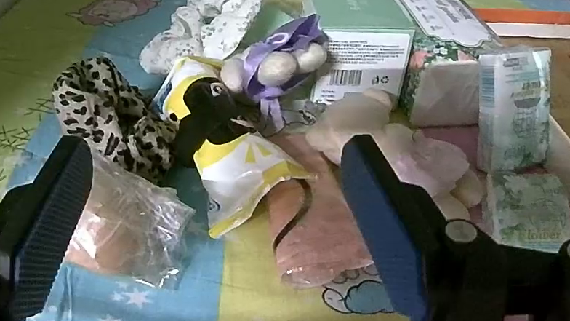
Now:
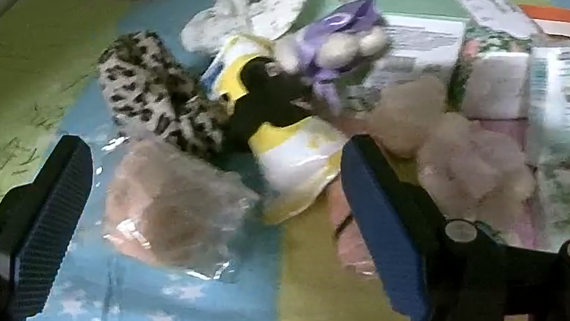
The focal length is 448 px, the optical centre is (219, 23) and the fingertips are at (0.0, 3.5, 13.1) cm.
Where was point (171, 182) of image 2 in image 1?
[114, 198]
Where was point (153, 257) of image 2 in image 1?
[98, 266]
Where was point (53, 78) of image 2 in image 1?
[19, 102]
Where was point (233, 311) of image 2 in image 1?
[176, 315]
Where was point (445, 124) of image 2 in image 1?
[387, 135]
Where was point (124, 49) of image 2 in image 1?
[76, 75]
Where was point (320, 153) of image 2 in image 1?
[257, 167]
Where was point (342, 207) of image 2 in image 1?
[284, 218]
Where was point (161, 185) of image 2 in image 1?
[103, 201]
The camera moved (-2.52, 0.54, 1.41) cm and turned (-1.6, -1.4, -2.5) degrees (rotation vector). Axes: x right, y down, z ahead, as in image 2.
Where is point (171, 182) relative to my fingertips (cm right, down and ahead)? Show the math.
Same point in image 1: (114, 198)
Lens distortion: too large to triangulate
Depth by eye ≈ 15.8 cm
Right of the camera ≈ -1.8 cm
Down from the camera ≈ 5.9 cm
Offset = (right, down, depth) - fingertips = (-1.8, 5.9, 15.8) - (0.0, 3.5, 13.1) = (-1.8, 2.4, 2.7) cm
Is that point where the fingertips would close? no
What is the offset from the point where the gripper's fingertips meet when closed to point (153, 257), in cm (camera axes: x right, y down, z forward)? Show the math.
Same point in image 1: (98, 266)
Lens distortion: too large to triangulate
Depth by eye ≈ 15.0 cm
Right of the camera ≈ -2.5 cm
Down from the camera ≈ 8.7 cm
Offset = (right, down, depth) - fingertips = (-2.5, 8.7, 15.0) - (0.0, 3.5, 13.1) = (-2.5, 5.2, 1.9) cm
Is that point where the fingertips would close? no
